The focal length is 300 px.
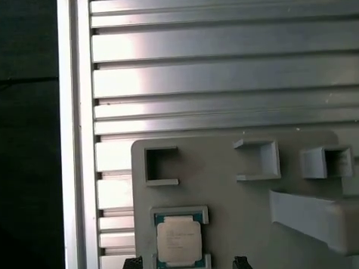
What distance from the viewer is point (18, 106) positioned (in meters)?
1.179

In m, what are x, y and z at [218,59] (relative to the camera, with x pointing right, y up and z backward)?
(0.042, 0.082, -0.336)

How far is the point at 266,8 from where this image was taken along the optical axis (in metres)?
0.344

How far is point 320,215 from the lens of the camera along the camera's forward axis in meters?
0.197

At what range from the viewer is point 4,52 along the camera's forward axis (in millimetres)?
1209

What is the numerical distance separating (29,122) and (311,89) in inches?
44.05

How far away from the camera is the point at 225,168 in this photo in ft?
1.029

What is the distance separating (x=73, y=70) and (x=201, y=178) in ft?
0.597

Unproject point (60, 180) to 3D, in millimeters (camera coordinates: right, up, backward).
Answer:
(-467, -182, -1146)

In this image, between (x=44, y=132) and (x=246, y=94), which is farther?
(x=44, y=132)

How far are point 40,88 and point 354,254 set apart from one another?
1238 mm

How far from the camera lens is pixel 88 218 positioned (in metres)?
0.310

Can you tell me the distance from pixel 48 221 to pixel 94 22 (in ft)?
3.282

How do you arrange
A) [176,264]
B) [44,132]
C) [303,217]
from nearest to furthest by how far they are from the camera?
1. [303,217]
2. [176,264]
3. [44,132]

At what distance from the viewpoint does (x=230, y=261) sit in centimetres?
30.0

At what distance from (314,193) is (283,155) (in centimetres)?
5.0

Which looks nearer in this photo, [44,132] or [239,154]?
[239,154]

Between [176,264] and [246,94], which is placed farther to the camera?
[246,94]

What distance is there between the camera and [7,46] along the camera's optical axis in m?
1.212

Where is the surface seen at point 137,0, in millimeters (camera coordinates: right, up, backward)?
(-47, 150, -342)

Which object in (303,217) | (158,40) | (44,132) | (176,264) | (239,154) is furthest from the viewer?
(44,132)

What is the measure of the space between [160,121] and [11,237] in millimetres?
1092

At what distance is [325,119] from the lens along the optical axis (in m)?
0.329
